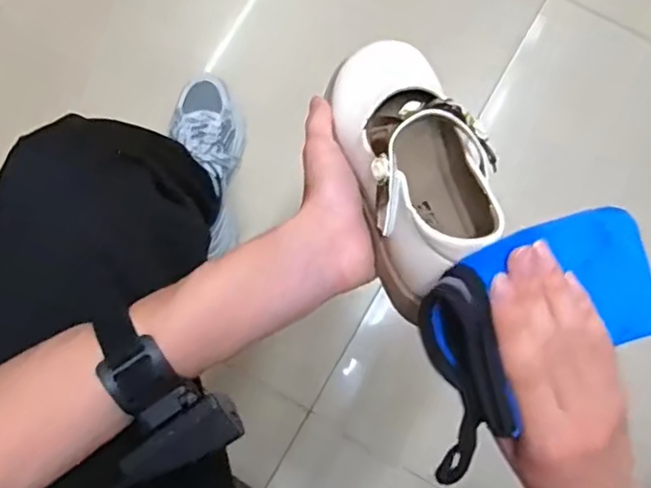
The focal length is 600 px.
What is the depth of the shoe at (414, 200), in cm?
39.4
